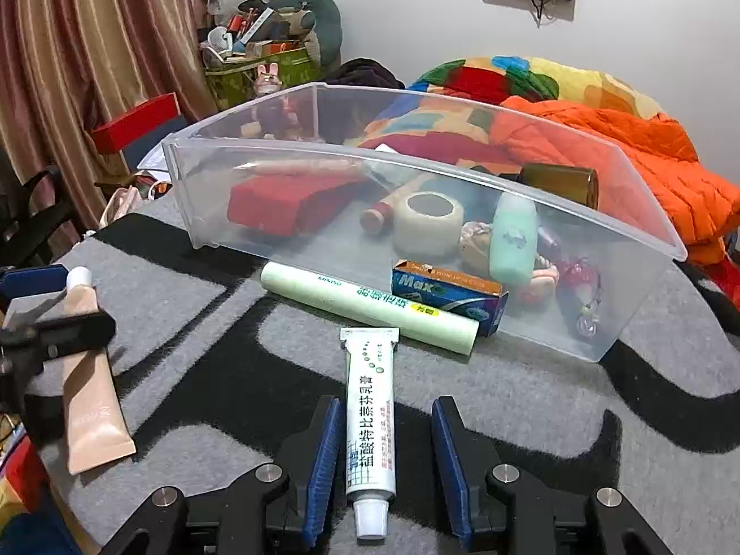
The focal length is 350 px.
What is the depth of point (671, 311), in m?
0.167
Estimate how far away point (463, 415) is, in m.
0.128
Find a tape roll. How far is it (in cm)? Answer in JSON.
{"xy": [428, 221], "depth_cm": 13.2}
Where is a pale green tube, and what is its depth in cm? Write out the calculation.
Location: (367, 309)
Edge pixels: (362, 322), (372, 290)
Apparent size = √((372 - 362)² + (322 - 290)²) = 34 px
Actual size ≈ 1.5 cm
Depth = focal length × actual size / apparent size = 350 × 1.5 / 34 = 15.4 cm
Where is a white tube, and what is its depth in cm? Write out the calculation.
Location: (370, 416)
Edge pixels: (346, 435), (394, 435)
Apparent size = 394 - 346 = 48 px
Actual size ≈ 1.6 cm
Depth = focal length × actual size / apparent size = 350 × 1.6 / 48 = 11.7 cm
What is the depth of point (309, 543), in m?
0.062
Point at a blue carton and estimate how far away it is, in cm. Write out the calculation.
Location: (446, 289)
Edge pixels: (395, 266), (501, 316)
Apparent size = √((501 - 395)² + (316 - 266)²) = 117 px
Actual size ≈ 5.0 cm
Depth = focal length × actual size / apparent size = 350 × 5.0 / 117 = 15.0 cm
